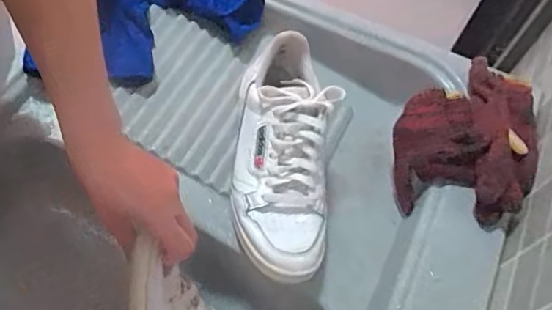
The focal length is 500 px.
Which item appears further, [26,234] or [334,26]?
[334,26]

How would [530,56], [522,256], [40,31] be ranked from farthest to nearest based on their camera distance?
[530,56], [522,256], [40,31]

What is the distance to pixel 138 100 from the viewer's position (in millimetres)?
581

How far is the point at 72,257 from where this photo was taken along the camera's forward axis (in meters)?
0.586

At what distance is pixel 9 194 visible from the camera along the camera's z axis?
56.5 centimetres

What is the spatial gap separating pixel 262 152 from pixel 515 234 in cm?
25.4

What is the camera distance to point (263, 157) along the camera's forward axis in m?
0.514

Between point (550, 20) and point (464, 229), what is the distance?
1.204 feet

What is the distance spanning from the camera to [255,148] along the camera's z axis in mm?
521

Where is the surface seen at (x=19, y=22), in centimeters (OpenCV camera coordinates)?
(-20.3, -10.5, 38.4)

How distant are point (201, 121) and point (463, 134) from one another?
0.286 m

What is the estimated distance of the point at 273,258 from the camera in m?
0.491

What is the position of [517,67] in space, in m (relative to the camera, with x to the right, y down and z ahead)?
(0.338, -0.122, 0.771)

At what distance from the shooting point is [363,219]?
602 millimetres

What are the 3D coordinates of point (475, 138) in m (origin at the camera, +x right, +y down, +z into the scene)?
(0.201, -0.016, 0.545)

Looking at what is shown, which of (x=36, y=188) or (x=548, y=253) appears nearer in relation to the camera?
(x=548, y=253)

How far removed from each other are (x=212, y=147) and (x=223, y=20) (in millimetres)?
178

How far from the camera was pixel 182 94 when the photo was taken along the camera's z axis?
60.3 centimetres

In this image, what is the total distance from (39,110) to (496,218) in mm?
492

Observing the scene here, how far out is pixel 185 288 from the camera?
49.4cm

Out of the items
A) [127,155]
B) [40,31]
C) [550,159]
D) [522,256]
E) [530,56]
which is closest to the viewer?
[40,31]

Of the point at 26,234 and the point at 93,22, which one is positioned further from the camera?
the point at 26,234

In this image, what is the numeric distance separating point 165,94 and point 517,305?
41.7 centimetres
